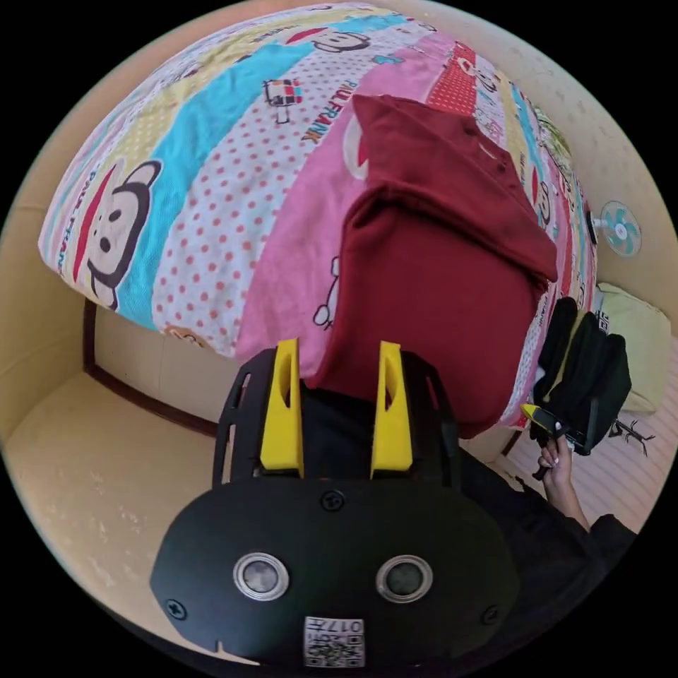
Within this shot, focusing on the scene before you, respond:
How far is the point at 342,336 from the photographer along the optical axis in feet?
0.69

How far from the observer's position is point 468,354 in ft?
0.87

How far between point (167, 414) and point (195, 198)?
996mm

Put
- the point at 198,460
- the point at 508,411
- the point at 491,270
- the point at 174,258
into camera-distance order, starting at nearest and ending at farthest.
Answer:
the point at 174,258 → the point at 491,270 → the point at 508,411 → the point at 198,460

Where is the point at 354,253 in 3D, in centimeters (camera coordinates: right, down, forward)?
(1.4, -9.5, 19.3)

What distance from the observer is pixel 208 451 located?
2.264ft

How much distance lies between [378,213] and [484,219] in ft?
0.59

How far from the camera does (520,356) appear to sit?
1.008 ft

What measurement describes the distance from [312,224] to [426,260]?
0.454 ft

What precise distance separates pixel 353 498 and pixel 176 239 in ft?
0.82

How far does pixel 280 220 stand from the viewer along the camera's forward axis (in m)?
0.17

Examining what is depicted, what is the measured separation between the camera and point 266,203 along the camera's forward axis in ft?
0.55

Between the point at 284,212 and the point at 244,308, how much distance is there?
10.8 centimetres

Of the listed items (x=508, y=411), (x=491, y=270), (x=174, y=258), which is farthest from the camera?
(x=508, y=411)

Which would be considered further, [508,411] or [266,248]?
[508,411]

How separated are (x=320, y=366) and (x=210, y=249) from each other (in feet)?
0.57

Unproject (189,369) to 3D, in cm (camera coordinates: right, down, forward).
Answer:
(-67.1, 10.4, 72.8)

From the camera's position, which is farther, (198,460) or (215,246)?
(198,460)

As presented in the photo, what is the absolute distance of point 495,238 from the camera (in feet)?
0.73

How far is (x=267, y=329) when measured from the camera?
19.8 centimetres

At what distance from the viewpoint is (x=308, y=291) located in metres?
0.20

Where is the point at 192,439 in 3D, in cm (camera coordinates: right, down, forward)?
(-67.1, 42.0, 69.1)
